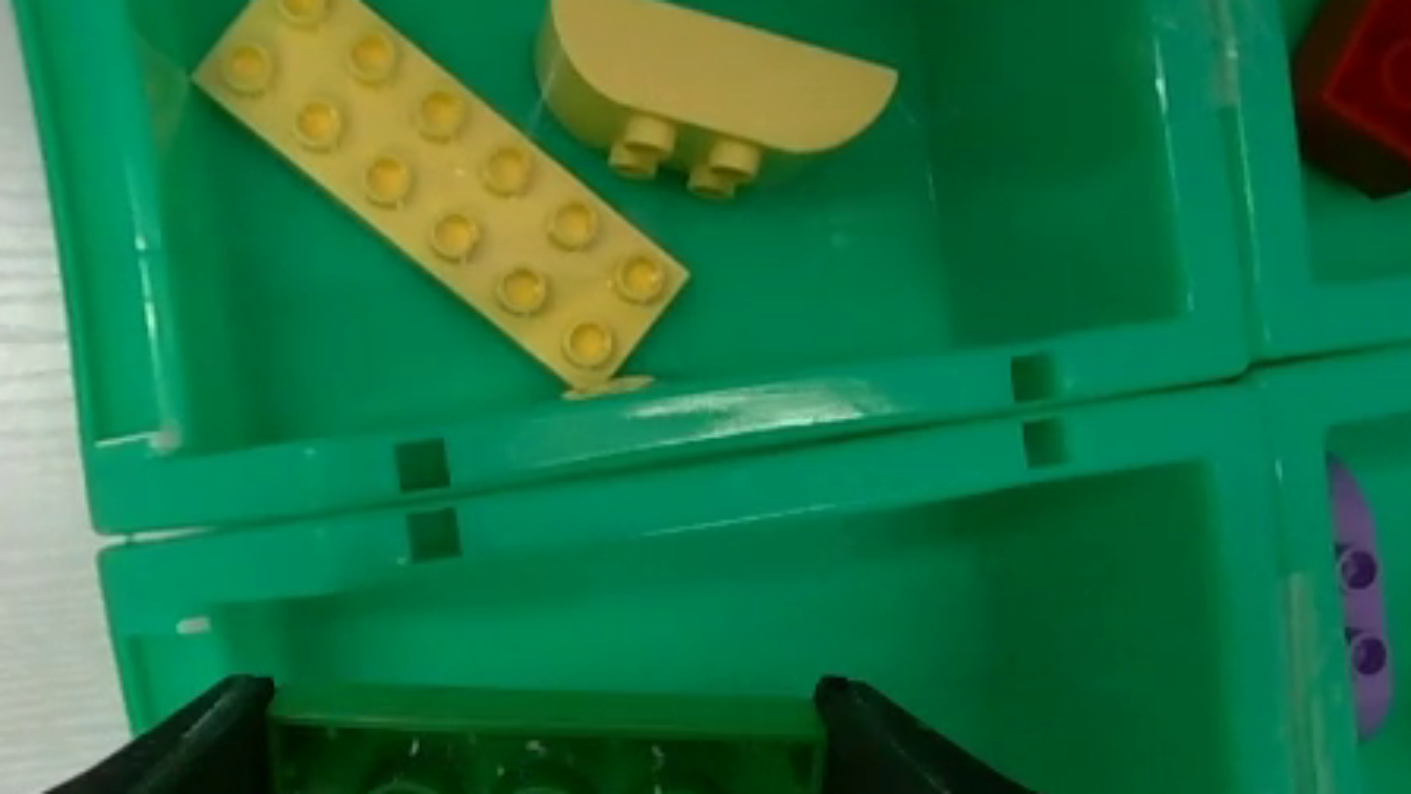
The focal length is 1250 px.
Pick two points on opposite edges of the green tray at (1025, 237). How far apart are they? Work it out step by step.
True size ≈ 17.7 cm
Edges: (48, 160), (1213, 75)
Size in pixels = √((1213 - 48)² + (160 - 75)²) = 1168 px
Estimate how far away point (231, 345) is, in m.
0.226
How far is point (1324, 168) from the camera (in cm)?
25.6
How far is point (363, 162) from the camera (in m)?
0.224
